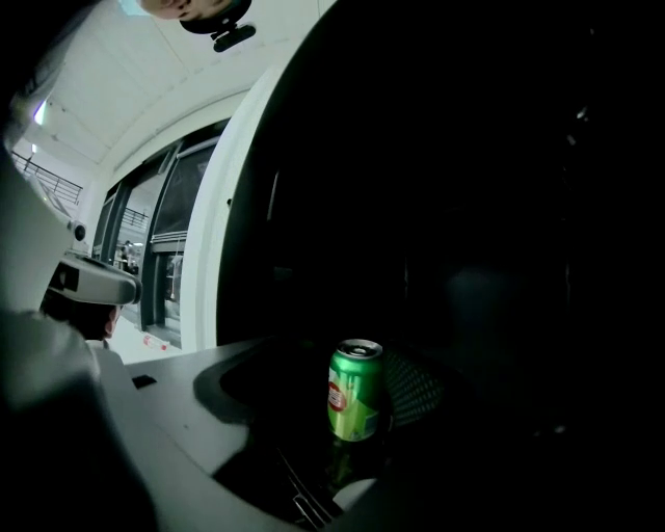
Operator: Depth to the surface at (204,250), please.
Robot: Approximately 45.2 cm.
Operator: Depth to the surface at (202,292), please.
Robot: Approximately 42.3 cm.
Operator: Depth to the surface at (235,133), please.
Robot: Approximately 51.8 cm.
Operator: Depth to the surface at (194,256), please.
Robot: Approximately 44.0 cm.
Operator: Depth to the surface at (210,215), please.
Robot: Approximately 46.8 cm.
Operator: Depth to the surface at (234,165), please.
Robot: Approximately 51.4 cm.
